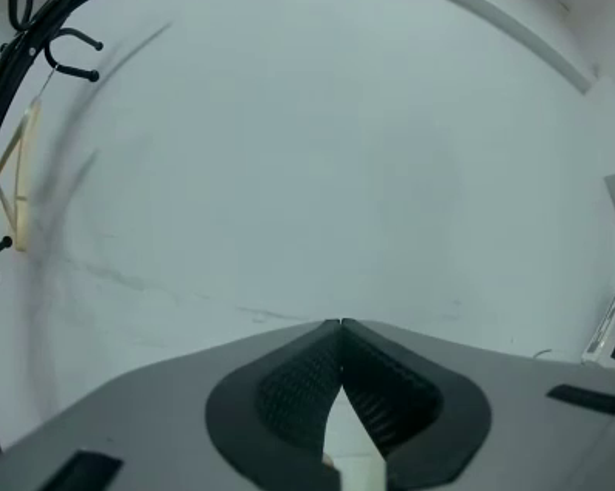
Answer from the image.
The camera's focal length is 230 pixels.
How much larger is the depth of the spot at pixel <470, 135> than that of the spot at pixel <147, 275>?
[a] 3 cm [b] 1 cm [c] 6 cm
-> c
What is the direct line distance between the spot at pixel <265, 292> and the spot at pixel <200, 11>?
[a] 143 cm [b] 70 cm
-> b
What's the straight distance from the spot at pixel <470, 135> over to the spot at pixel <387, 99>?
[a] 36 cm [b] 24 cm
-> b
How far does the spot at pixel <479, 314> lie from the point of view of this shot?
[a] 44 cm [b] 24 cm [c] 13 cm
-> a
